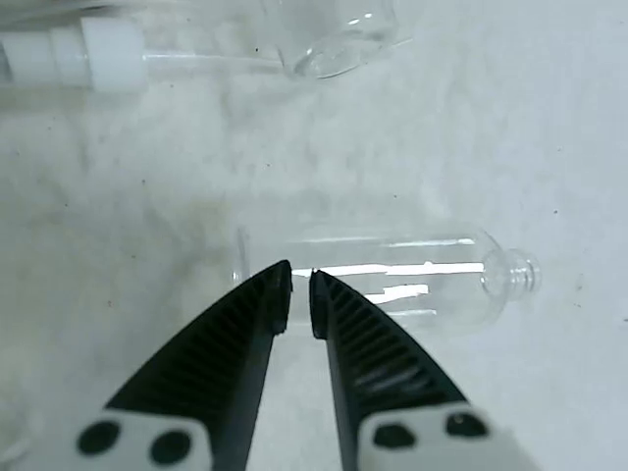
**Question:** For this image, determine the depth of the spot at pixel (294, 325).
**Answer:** From the lens, the spot at pixel (294, 325) is about 17.6 cm away.

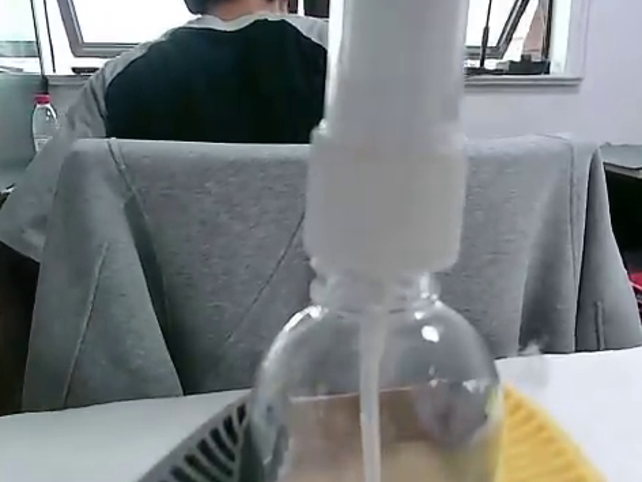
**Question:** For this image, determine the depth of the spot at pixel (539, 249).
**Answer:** From the lens, the spot at pixel (539, 249) is about 54.3 cm away.

